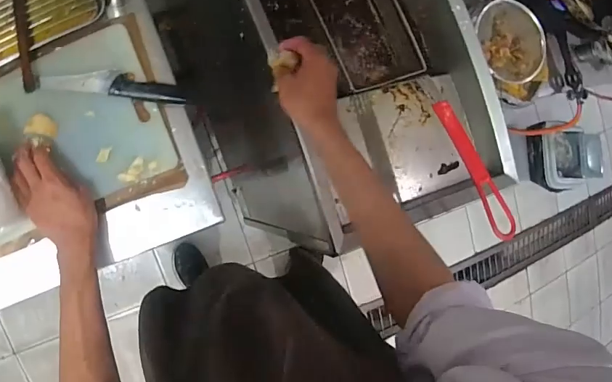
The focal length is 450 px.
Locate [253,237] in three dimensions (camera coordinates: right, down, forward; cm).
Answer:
(-17.9, 15.7, 150.5)

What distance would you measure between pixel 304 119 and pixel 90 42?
324mm

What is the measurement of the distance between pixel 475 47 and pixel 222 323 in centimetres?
64.1

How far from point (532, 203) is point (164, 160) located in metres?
1.84

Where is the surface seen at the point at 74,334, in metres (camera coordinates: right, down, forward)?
(-0.259, 0.157, 0.434)

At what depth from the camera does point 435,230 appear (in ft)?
5.70

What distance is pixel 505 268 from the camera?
190.5 centimetres

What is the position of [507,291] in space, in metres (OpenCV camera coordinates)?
(0.940, 0.411, 1.872)

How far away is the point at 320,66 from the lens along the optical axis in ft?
1.71

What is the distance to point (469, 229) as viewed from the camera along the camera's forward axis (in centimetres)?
182.5

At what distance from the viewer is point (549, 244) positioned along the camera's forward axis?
2.01 m

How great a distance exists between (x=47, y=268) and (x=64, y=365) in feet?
0.85

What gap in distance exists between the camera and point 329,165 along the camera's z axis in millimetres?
504

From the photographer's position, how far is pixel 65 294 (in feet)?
1.50

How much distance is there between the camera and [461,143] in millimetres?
666

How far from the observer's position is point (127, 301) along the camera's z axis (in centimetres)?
134.3

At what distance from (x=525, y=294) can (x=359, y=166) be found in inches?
70.38
